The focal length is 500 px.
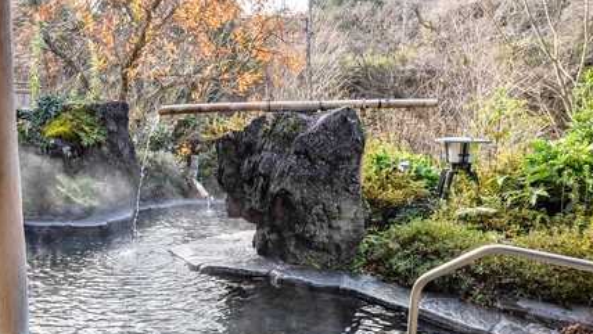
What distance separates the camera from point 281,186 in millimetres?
5977

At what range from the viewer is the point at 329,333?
430 centimetres

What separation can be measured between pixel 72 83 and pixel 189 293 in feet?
32.3

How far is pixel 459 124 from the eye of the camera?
1319cm

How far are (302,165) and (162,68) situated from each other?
6.69 meters

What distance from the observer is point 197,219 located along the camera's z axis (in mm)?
9211

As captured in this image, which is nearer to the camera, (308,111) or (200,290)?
(200,290)

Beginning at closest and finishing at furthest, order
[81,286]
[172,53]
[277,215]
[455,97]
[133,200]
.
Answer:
[81,286] < [277,215] < [133,200] < [172,53] < [455,97]

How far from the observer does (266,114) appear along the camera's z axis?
6.60m

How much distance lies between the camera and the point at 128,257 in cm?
624

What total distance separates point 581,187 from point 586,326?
2.17 metres

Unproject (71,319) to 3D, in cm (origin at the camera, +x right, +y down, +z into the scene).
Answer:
(-196, 133, 405)

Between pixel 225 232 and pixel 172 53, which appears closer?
pixel 225 232

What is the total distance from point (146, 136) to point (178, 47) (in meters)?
2.34

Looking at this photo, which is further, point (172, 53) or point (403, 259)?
point (172, 53)

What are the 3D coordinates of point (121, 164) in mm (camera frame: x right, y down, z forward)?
(-3529, -65, 9661)

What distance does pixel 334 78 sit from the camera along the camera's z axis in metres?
16.7

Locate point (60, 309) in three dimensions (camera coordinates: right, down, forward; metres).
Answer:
(-2.16, 1.31, 4.25)

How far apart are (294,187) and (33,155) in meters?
5.43

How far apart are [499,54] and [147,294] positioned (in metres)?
12.2

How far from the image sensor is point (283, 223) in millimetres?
6102

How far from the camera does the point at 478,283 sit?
516 cm

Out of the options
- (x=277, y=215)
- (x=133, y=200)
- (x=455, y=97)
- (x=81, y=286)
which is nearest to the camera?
(x=81, y=286)
